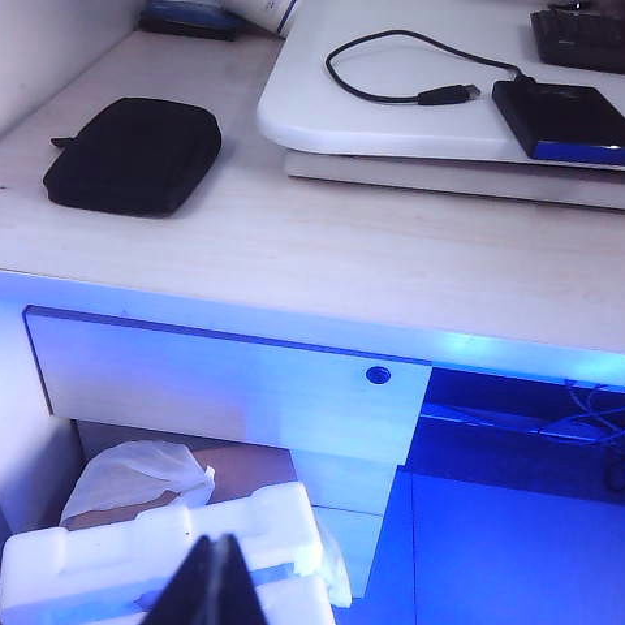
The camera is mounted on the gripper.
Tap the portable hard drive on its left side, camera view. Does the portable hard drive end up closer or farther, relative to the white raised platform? farther
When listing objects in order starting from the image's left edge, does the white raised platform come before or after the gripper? after
